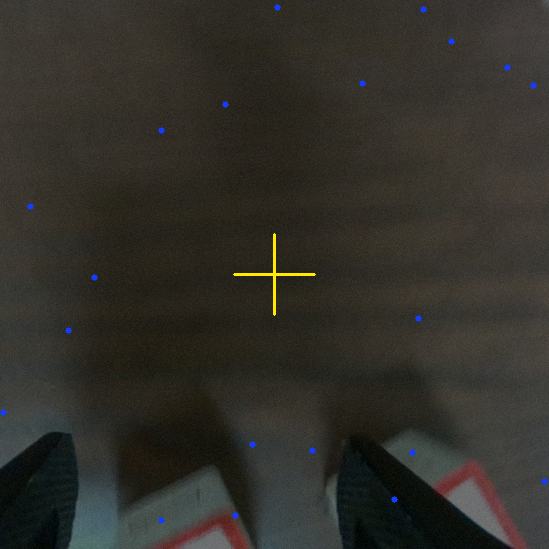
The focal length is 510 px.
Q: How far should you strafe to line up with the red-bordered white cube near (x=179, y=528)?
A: Left by 0.4 centimeters
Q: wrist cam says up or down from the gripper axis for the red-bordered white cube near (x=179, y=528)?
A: Down
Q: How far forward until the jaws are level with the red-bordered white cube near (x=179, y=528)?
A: About 0.5 centimeters
